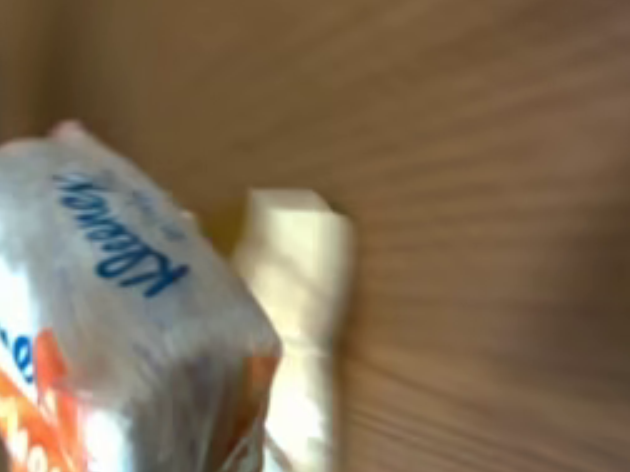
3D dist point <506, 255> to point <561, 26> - 5.8 centimetres
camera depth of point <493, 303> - 22.6 centimetres
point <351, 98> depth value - 26.4 centimetres
